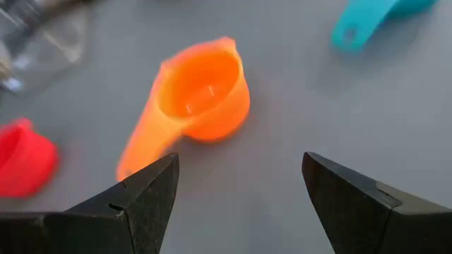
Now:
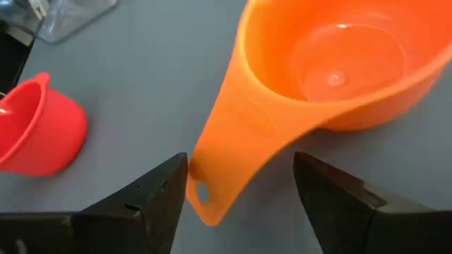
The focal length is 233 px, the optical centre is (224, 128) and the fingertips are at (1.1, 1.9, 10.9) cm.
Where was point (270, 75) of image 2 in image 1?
[173, 112]
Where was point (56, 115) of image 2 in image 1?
[36, 149]
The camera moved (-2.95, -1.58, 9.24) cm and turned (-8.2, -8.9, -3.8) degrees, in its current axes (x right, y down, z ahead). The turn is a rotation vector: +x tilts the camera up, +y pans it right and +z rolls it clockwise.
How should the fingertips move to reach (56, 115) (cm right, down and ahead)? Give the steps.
Same point in image 1: (36, 149)
Lens distortion: small
With the camera's turn undone = (36, 149) rotated by (8.2, 8.9, 3.8) degrees = (90, 105)
Shift in x = 90 − 56 = 34 px
Pixels from centre = 90 − 224 = -134 px
Depth = (focal length × move right − pixels from centre × move ahead) / shift = (233 × (-2.95) − (-134) × 9.24) / 34 = (-687.35 − (-1238.16)) / 34 = 550.81 / 34 = 16.2 cm
Right of the camera ≈ -11.8 cm
Down from the camera ≈ -1.0 cm
Offset = (right, down, depth) − fingertips = (-11.8, -1.0, 16.2) − (1.1, 1.9, 10.9) = (-12.9, -2.9, 5.3) cm
Would closing now pinch that exact spot? no
